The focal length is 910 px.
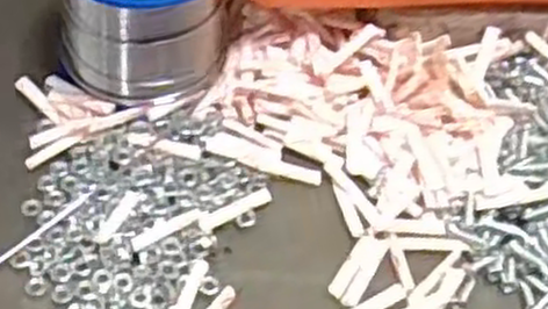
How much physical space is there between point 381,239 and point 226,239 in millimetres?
52

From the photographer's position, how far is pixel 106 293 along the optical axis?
28.9cm

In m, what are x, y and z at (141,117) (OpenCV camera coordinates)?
(-0.048, -0.013, 0.329)

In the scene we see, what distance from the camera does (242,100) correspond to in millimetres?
337

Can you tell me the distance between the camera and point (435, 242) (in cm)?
31.7

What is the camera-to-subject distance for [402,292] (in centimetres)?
30.4

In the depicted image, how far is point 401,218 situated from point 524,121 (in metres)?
0.06

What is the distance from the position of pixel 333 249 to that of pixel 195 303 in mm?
52

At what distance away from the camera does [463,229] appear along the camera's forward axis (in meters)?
0.32

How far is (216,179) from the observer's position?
320 mm

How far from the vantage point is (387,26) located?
13.81 inches

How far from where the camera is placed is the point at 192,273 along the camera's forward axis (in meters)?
0.30

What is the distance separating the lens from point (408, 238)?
316mm

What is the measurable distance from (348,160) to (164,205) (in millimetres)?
69

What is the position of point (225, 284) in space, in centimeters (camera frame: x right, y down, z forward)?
(-1.6, 4.2, 29.8)

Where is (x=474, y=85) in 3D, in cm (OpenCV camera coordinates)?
(7.2, -2.5, 34.2)

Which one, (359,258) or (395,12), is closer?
(359,258)

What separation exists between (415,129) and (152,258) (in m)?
0.10

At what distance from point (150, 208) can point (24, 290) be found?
0.167 feet
